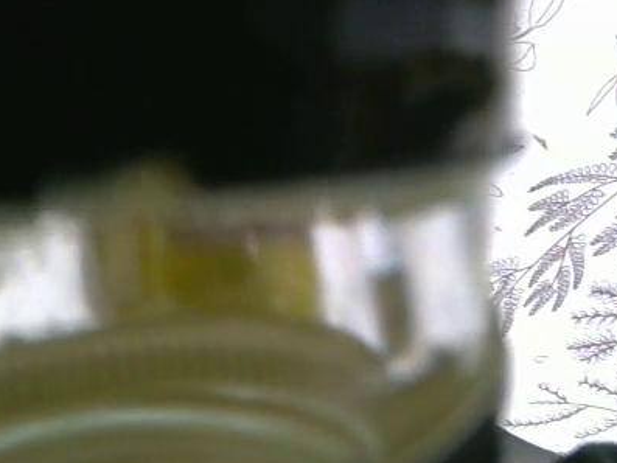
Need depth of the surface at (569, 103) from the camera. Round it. about 7 inches
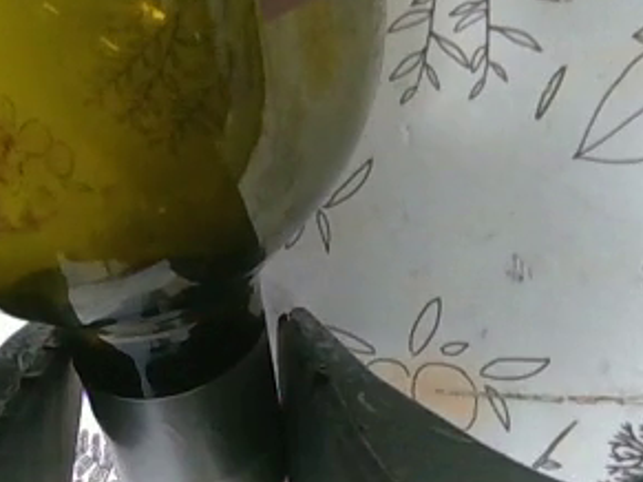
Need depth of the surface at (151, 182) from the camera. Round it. about 3 inches
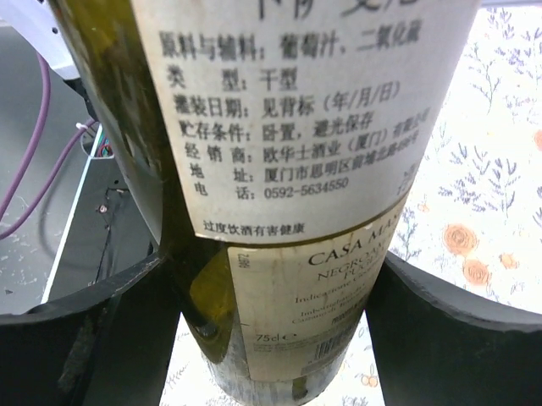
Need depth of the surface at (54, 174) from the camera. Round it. about 19 inches
